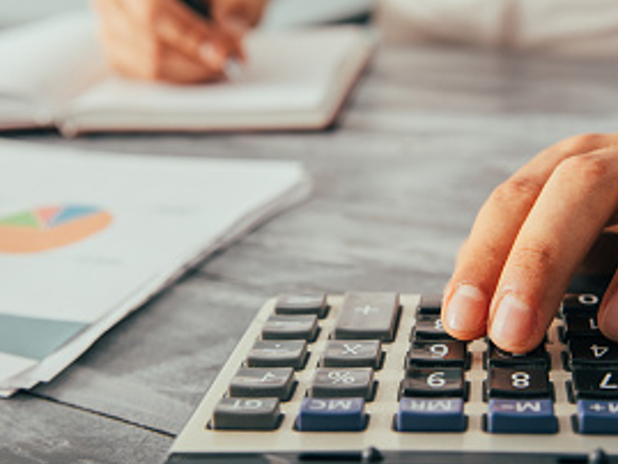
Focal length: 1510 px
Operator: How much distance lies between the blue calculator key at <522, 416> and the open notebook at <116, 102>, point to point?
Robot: 40.0 cm.
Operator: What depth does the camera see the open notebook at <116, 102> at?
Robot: 70.7 cm.
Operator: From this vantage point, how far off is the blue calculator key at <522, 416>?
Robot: 35.0 cm.
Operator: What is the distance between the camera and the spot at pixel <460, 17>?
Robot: 97.7 cm.
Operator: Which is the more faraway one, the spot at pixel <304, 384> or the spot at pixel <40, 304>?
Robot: The spot at pixel <40, 304>.
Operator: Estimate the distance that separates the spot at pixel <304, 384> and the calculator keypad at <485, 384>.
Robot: 4.5 cm.
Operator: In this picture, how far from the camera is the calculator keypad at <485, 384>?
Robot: 36.9 cm.
